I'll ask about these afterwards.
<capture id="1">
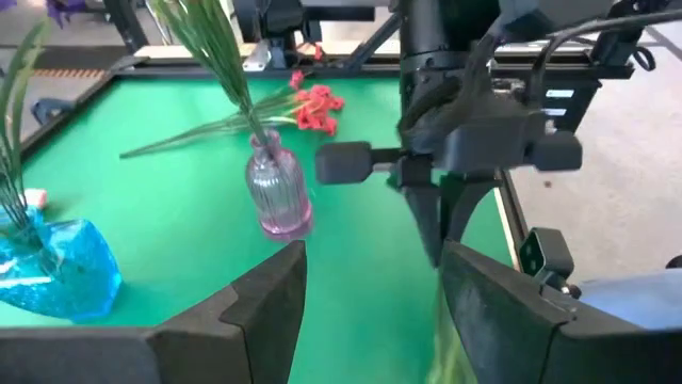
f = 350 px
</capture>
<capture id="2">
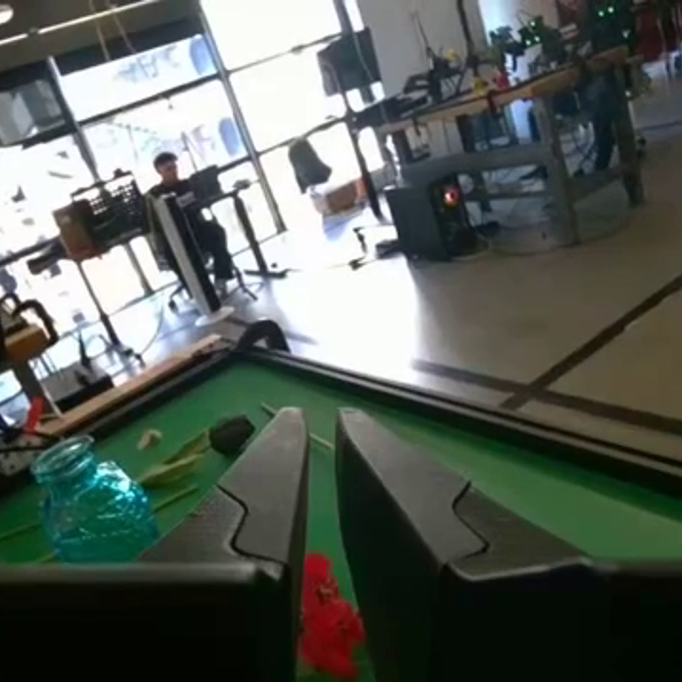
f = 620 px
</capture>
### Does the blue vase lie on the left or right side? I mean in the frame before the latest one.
left

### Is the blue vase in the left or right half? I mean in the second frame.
left

